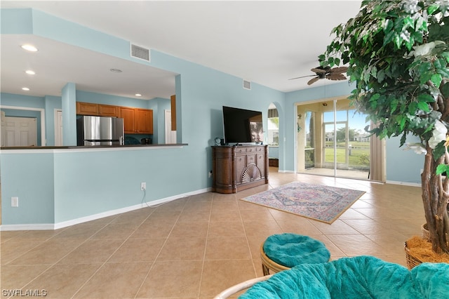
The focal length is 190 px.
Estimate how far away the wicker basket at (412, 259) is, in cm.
108.9
